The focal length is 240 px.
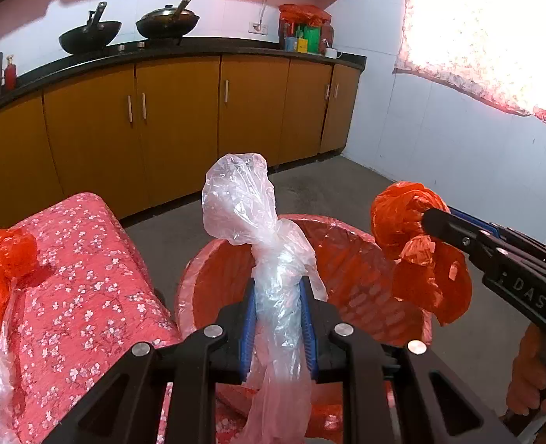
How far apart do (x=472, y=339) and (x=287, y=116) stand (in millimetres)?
1473

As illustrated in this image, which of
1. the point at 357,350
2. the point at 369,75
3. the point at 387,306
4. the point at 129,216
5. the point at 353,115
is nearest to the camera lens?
the point at 357,350

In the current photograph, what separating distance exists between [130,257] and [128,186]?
0.784m

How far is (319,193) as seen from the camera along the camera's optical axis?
1392mm

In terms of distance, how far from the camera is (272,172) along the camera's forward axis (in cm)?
151.4

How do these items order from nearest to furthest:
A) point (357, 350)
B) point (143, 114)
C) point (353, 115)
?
point (357, 350) < point (143, 114) < point (353, 115)

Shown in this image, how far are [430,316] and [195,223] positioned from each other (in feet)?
3.366

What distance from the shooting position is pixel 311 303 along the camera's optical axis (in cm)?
9.4

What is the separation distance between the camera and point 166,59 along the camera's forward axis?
0.711 metres

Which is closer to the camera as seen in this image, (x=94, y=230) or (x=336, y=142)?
(x=94, y=230)

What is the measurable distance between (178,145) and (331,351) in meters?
1.071

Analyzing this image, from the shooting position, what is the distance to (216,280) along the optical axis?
277mm

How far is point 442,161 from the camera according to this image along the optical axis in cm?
129.6

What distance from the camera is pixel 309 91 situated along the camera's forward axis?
4.223 feet

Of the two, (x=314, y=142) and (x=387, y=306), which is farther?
(x=314, y=142)

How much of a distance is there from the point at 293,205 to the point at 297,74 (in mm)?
744

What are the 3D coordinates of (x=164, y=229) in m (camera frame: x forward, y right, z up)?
(1.030, -0.497, -0.031)

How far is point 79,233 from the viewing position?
0.264m

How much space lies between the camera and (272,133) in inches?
51.19

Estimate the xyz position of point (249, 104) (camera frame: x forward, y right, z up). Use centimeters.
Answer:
(109.3, -11.7, 58.5)

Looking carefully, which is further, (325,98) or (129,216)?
(325,98)

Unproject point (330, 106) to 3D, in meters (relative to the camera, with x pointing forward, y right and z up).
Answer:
(1.466, 0.386, 0.784)

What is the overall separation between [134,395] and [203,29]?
5.631 feet
